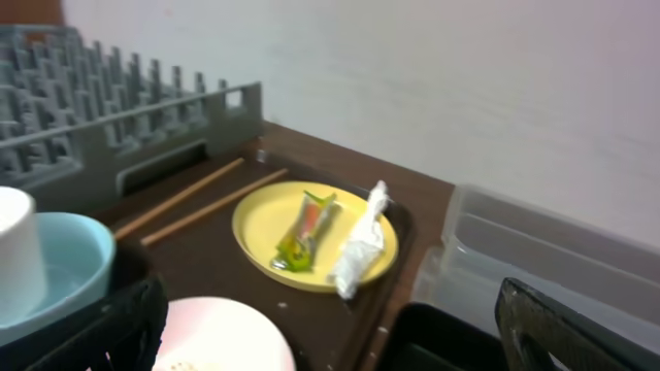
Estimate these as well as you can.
am i right that the spot at [251, 278] is further from camera than the spot at [474, 106] -> No.
